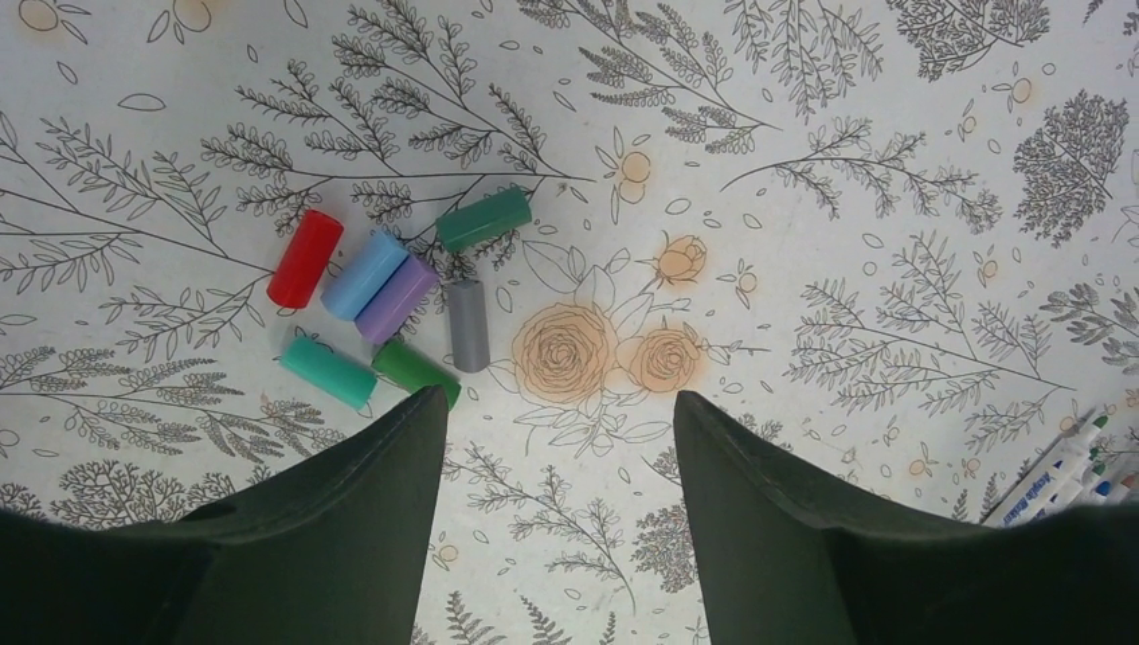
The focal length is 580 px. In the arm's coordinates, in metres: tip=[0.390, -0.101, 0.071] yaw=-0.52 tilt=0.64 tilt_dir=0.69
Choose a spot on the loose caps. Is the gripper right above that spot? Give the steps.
Loose caps: pixel (395, 300)
Going straight down, the gripper lands at: (521, 333)
Error right in the image ~ -0.042 m
Error up in the image ~ 0.017 m
Image right, in the arm's axes = (cos(yaw), sin(yaw)) = (cos(-0.52), sin(-0.52)) = (0.868, -0.497)
Image up, in the arm's axes = (-sin(yaw), cos(yaw)) = (0.497, 0.868)
Move = error right * image right + error up * image up = -0.042 * (0.868, -0.497) + 0.017 * (0.497, 0.868) = (-0.028, 0.036) m
Goal = tip + move = (0.390, -0.101) + (-0.028, 0.036) = (0.362, -0.065) m
Length of the move = sqrt((-0.028)**2 + 0.036**2) = 0.046 m
Lined up (within 0.02 m)? 0.046 >= 0.02, so no
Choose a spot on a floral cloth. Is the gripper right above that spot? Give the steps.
Floral cloth: pixel (806, 202)
Going straight down, the gripper lands at: (521, 333)
Error right in the image ~ 0.111 m
Error up in the image ~ 0.046 m
Image right, in the arm's axes = (cos(yaw), sin(yaw)) = (cos(-0.52), sin(-0.52)) = (0.868, -0.497)
Image up, in the arm's axes = (-sin(yaw), cos(yaw)) = (0.497, 0.868)
Move = error right * image right + error up * image up = 0.111 * (0.868, -0.497) + 0.046 * (0.497, 0.868) = (0.119, -0.015) m
Goal = tip + move = (0.390, -0.101) + (0.119, -0.015) = (0.509, -0.116) m
Length of the move = sqrt(0.119**2 + (-0.015)**2) = 0.120 m
Lined up (within 0.02 m)? 0.120 >= 0.02, so no
